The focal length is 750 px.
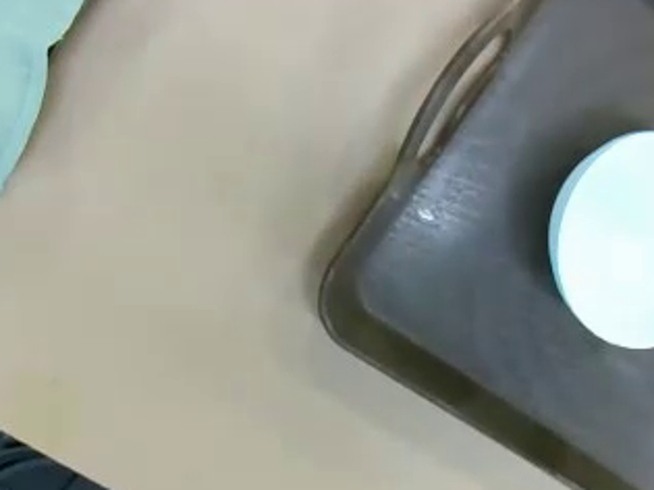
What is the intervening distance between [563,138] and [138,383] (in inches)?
10.87

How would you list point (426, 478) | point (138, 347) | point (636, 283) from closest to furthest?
point (636, 283) < point (138, 347) < point (426, 478)

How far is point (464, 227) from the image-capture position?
41.0 cm

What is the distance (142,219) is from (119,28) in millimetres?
102

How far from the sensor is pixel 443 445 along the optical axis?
444 millimetres

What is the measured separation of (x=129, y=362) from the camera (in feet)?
1.34

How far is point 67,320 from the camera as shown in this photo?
398 millimetres

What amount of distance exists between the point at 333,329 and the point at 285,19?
0.16 meters

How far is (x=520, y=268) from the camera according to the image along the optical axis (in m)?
0.42

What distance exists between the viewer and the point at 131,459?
42.1 centimetres

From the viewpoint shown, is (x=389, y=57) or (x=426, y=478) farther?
(x=426, y=478)

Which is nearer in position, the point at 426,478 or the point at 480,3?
the point at 480,3

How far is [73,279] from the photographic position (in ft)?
1.29

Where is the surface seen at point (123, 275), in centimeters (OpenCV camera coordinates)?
(-11.0, 1.5, 39.7)

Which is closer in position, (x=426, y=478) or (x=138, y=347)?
(x=138, y=347)

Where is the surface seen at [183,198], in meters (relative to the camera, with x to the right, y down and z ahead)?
(-0.075, -0.026, 0.392)

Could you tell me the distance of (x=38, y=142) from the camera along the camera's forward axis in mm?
375

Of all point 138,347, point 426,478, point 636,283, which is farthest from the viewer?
point 426,478

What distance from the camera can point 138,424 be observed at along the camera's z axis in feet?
1.37

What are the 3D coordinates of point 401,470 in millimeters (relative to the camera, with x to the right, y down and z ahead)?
(47, 137, 445)

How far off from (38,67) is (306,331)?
0.20m

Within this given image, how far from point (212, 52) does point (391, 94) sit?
0.10 meters

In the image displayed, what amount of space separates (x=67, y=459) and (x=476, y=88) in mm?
316
